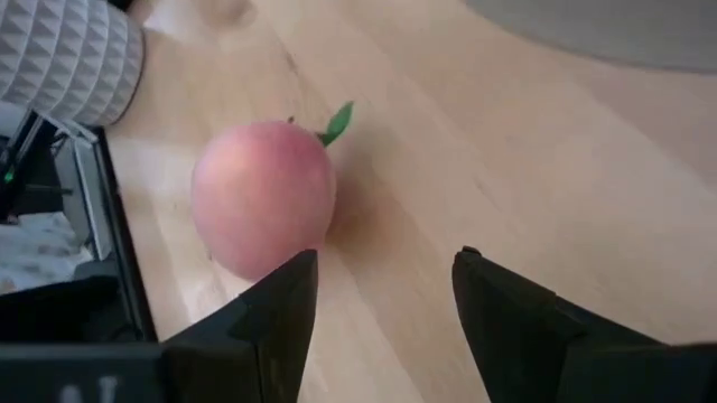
<question>Should I tell a person facing the camera to turn to their left from the grey disc seen at (645, 33) to find the green leaf seen at (340, 121)?</question>
<answer>no</answer>
<question>If you subtract the horizontal image position of the grey disc seen at (645, 33) from that of the green leaf seen at (340, 121), measured from the left edge, is the result positive?</question>
<answer>no</answer>
<question>If the two objects were actually the same size, which would look bigger in the image, the grey disc seen at (645, 33) or the green leaf seen at (340, 121)?</question>
<answer>the grey disc</answer>
<question>If y counts upward from the bottom of the image, does max(y of the green leaf seen at (340, 121), y of the grey disc seen at (645, 33)) equal the y of the green leaf seen at (340, 121)?</question>
<answer>no</answer>
<question>If the picture loses rows of pixels from its bottom, does the green leaf seen at (340, 121) outlast the grey disc seen at (645, 33)?</question>
<answer>no</answer>
